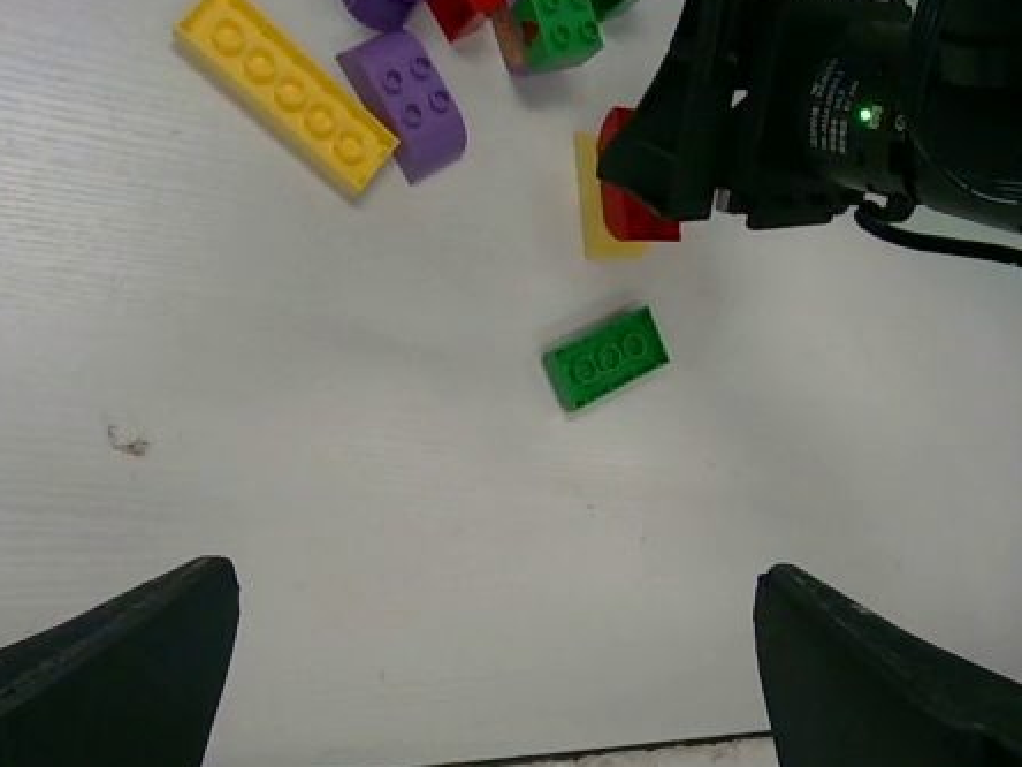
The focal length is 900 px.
- To crop this photo so the green brick near (606,355) is cut out but the long yellow brick near (284,86) stays in, which side should be trimmed: right or left?
- Right
- If the two objects switched spots, which would shift right in the camera's view, the green brick near (606,355) or the long yellow brick near (284,86)?
- The long yellow brick
- Pushing a blind up over this picture from the bottom, which disappears first: the long yellow brick near (284,86) or the green brick near (606,355)?
- The green brick
- After turning the picture upside down, would the long yellow brick near (284,86) end up nearer the bottom edge than the green brick near (606,355)?
- Yes
